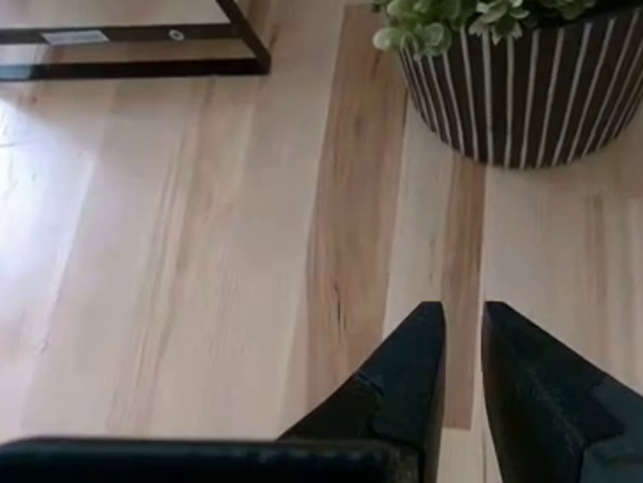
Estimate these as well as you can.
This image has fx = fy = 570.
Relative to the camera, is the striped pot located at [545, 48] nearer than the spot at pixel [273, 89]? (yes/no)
yes
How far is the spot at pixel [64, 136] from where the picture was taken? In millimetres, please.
364
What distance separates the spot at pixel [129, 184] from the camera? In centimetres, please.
34.0
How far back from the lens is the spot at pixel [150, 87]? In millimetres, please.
357
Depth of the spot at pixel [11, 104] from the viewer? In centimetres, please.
38.3
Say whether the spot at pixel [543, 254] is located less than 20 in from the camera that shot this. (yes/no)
yes
